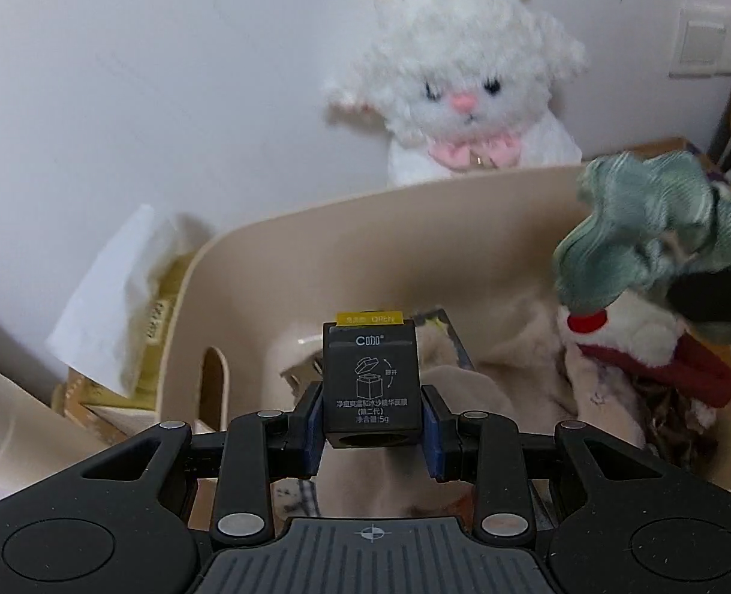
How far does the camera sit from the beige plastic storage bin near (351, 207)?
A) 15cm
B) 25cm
B
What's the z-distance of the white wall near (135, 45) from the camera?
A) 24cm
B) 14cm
A
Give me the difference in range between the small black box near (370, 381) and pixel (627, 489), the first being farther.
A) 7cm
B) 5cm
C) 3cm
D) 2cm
A
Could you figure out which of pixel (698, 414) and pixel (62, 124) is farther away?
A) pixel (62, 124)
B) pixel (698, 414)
A
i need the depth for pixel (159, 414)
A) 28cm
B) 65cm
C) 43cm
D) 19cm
D
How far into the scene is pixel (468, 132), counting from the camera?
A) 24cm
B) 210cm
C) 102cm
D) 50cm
A
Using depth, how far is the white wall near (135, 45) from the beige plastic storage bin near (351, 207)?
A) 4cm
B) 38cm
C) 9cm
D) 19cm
D
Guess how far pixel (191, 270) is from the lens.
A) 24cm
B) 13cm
A
